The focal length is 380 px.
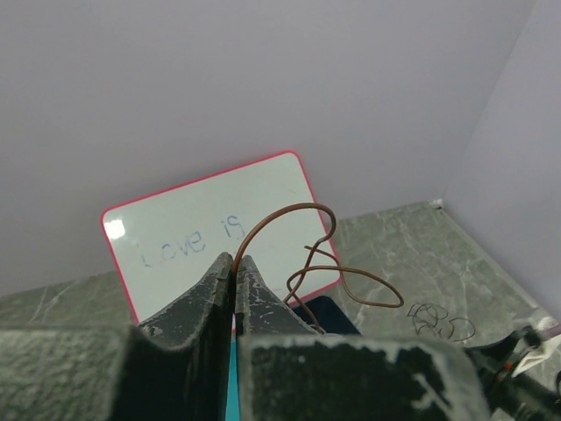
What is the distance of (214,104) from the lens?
2.210 ft

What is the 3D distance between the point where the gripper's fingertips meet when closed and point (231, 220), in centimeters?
60.2

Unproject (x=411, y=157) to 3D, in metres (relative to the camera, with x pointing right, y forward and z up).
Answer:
(0.320, 0.952, 0.130)

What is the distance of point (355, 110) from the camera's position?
79.8 cm

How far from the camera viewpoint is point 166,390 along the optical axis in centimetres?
4.4

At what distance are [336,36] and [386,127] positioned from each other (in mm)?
259

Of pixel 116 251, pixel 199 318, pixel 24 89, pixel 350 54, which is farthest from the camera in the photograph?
pixel 350 54

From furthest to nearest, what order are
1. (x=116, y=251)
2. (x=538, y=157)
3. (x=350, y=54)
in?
(x=538, y=157) > (x=350, y=54) > (x=116, y=251)

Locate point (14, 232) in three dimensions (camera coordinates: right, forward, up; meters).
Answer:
(-0.512, 0.688, -0.043)

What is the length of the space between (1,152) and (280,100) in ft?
1.60

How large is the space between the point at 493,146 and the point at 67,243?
981mm

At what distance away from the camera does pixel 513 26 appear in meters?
0.80

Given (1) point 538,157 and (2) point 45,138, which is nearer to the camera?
(2) point 45,138

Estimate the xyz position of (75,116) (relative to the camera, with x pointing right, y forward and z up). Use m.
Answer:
(-0.336, 0.596, 0.155)

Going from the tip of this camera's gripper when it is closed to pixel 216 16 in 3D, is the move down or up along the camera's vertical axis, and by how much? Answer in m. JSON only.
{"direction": "up", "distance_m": 0.320}

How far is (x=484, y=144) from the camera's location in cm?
94.6

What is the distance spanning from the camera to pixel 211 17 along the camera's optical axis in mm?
579

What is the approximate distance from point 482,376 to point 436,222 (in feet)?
1.95

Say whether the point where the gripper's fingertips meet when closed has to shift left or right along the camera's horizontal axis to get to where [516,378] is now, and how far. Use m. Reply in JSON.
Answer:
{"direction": "right", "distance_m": 0.309}

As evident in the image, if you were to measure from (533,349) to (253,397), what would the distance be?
21.57 inches

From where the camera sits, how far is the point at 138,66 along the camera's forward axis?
1.915ft

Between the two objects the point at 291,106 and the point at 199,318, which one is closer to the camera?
the point at 199,318

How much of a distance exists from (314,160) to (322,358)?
32.54 inches

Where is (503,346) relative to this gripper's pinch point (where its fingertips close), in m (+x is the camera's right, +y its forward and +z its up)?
(0.319, 0.382, -0.167)

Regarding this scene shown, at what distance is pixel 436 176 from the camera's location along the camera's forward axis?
104.0 centimetres

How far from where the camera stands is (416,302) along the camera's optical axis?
2.733 feet

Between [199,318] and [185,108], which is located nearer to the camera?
[199,318]
